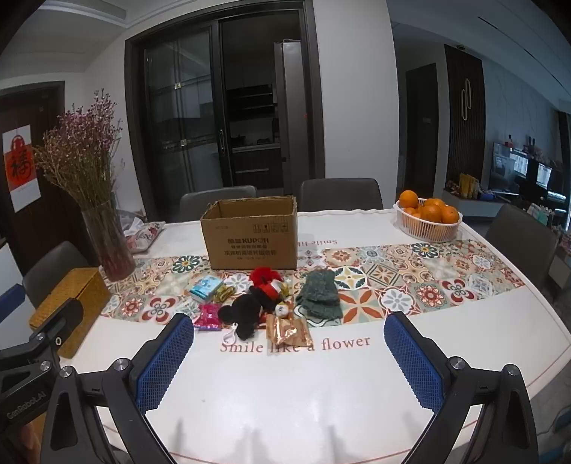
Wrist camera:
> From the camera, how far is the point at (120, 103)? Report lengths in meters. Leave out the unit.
1.374
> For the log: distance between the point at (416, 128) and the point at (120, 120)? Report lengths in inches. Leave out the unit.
148.0
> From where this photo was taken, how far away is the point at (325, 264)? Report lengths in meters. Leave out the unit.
0.603
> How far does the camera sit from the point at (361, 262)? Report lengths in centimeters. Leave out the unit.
59.8
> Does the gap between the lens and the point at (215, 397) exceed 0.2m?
yes
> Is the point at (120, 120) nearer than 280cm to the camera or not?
yes
